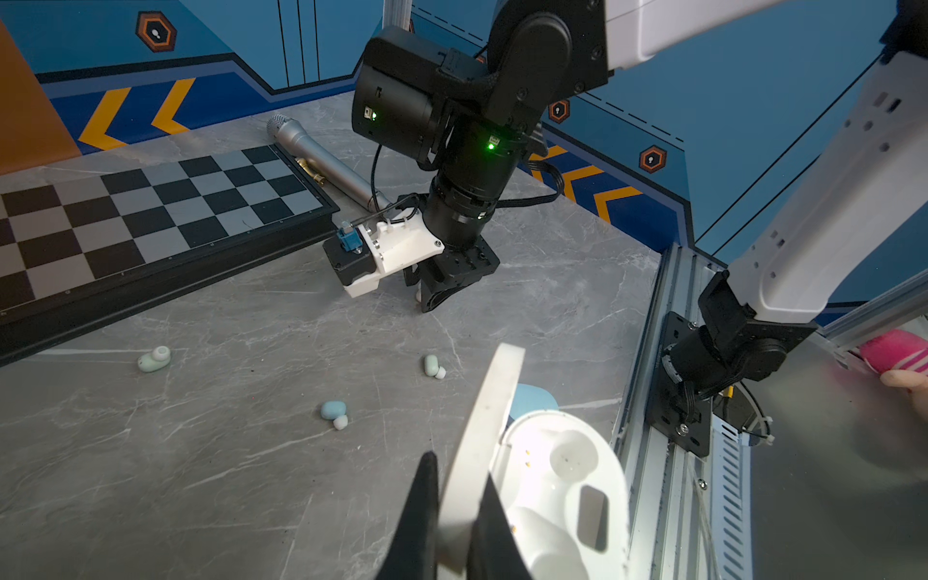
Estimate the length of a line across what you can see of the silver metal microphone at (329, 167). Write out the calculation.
Actual size ~ 20.5 cm
Endpoints: (270, 118), (373, 203)
Size in pixels = sqrt((373 - 270)**2 + (203 - 118)**2) = 134 px
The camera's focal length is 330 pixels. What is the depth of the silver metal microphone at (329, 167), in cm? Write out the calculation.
Depth = focal length * actual size / size in pixels = 330 * 20.5 / 134 = 50.5 cm
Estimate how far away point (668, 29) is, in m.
0.18
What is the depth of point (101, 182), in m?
0.35
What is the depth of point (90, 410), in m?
0.26
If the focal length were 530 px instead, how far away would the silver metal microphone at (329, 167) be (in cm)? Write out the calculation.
Depth = focal length * actual size / size in pixels = 530 * 20.5 / 134 = 81.1 cm
